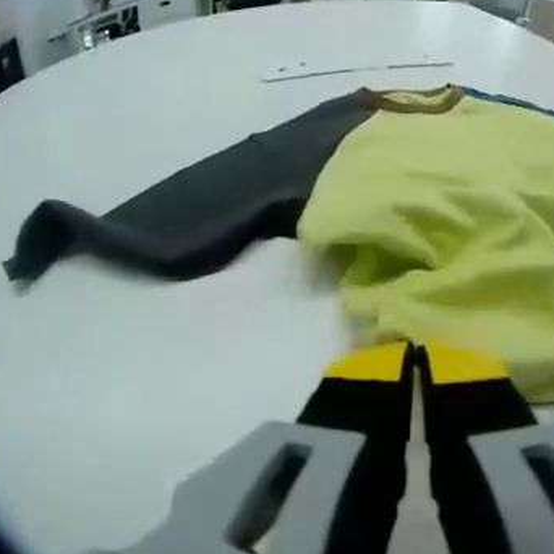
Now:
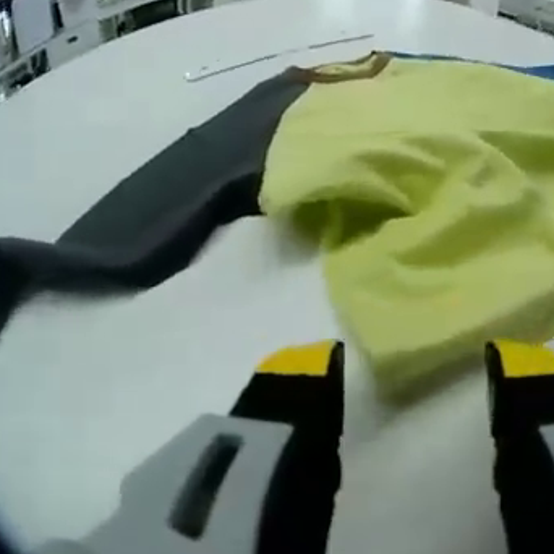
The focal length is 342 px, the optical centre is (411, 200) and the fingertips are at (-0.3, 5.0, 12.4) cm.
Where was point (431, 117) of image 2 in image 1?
[484, 168]
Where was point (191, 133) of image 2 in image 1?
[252, 139]
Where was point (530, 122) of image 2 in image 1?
out of view
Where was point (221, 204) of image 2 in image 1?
[261, 223]
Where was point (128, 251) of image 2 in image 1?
[169, 245]
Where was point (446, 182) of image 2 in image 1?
[476, 240]
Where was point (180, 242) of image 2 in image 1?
[217, 248]
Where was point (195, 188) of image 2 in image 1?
[241, 198]
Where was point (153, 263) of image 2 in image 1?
[189, 261]
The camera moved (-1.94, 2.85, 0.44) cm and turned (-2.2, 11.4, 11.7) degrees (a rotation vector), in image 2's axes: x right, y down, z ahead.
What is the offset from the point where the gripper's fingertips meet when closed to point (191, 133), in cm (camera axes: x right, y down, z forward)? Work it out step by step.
Match in image 1: (252, 139)
Lens distortion: too large to triangulate
Estimated depth ≈ 24.9 cm
Right of the camera ≈ -19.1 cm
Down from the camera ≈ -5.8 cm
From the fingertips = (right, down, depth) - fingertips = (-19.1, -5.8, 24.9) - (-0.3, 5.0, 12.4) = (-18.8, -10.8, 12.5) cm
Between the fingers? no
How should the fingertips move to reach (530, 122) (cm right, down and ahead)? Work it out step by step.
Match in image 1: out of view, so can't triangulate
Estimated depth ≈ 26.4 cm
Right of the camera ≈ 9.8 cm
Down from the camera ≈ -6.5 cm
From the fingertips = (right, down, depth) - fingertips = (9.8, -6.5, 26.4) - (-0.3, 5.0, 12.4) = (10.1, -11.5, 14.0) cm
Between the fingers? no
